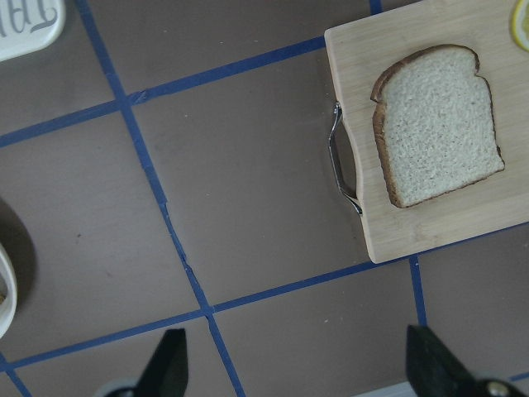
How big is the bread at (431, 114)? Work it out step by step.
Real span ~ 13.3 cm
Edges: (416, 52), (451, 190)
Span in pixels = sqrt((451 - 416)**2 + (190 - 52)**2) = 142 px
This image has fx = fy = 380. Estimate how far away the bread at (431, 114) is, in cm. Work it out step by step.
Depth = focal length * real span / span in pixels = 380 * 13.3 / 142 = 35.6 cm
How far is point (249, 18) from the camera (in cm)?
32.8
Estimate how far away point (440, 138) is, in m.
0.35
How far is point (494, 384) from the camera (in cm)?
10.3
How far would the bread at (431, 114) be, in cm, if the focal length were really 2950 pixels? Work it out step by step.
Depth = focal length * real span / span in pixels = 2950 * 13.3 / 142 = 276.3 cm
